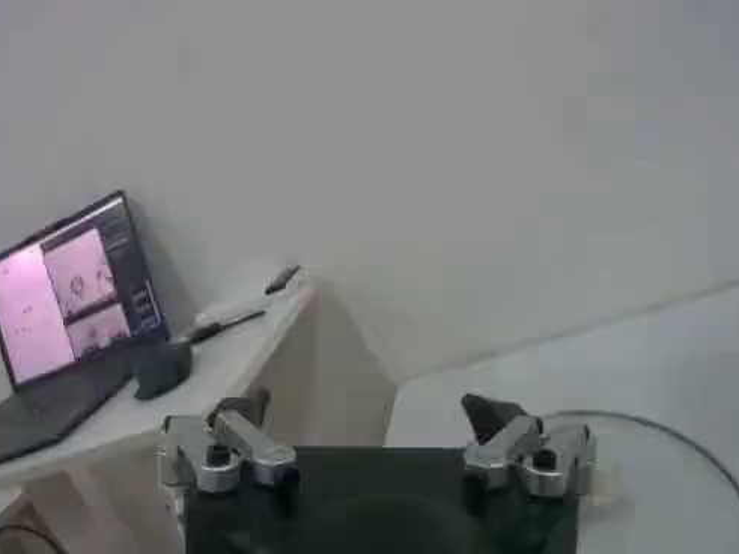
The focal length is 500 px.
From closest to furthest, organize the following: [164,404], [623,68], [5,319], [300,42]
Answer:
1. [164,404]
2. [623,68]
3. [300,42]
4. [5,319]

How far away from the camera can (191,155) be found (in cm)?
76.9

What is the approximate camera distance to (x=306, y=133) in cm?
72.2

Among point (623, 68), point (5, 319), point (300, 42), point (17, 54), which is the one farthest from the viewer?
point (5, 319)

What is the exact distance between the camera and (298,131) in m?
0.724

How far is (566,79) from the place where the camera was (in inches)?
25.05

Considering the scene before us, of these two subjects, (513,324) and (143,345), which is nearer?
(513,324)

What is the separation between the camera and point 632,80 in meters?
0.622

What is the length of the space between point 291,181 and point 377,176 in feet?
0.432

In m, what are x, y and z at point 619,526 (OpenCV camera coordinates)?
(0.204, 0.204, 0.410)

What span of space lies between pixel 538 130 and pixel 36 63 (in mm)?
784

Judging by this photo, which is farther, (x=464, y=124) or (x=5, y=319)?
(x=5, y=319)

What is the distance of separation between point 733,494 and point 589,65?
1.606 feet

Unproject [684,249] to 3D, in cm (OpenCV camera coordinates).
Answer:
(41.0, -3.6, 66.5)

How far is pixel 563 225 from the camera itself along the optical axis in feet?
2.251

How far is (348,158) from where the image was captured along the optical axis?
2.363ft

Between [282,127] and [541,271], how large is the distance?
0.426m

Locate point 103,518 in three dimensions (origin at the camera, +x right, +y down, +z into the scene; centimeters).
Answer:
(-53.3, 48.3, 95.6)

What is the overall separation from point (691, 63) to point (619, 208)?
0.182 m

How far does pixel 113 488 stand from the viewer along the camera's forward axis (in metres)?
0.981

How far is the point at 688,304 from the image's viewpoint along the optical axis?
666mm

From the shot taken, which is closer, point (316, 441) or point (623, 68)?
point (623, 68)

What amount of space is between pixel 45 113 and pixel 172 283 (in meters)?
0.349
